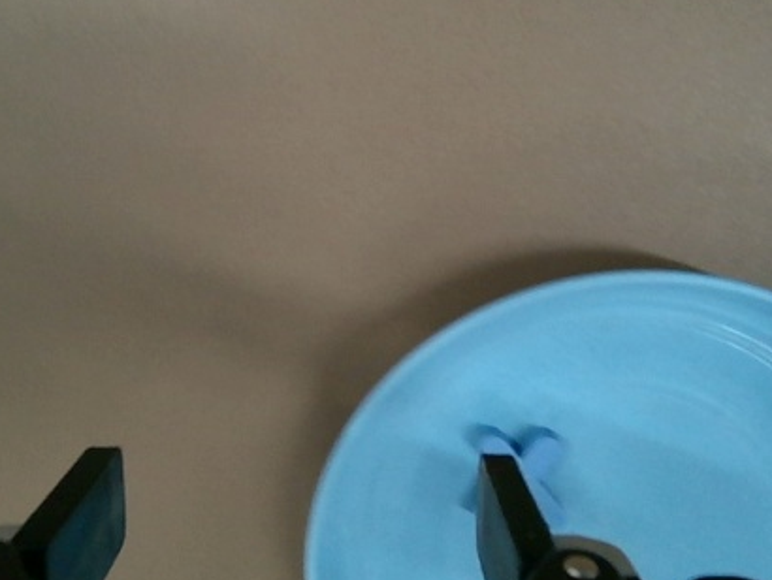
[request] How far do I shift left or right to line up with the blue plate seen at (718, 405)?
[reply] Relative to the jaws, the side-to-side position of the blue plate seen at (718, 405) is 0.127 metres right.
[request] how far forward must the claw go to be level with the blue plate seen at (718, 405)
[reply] Counting only the direction the gripper points, the blue plate seen at (718, 405) is ahead of the jaw tips by 0.064 metres.
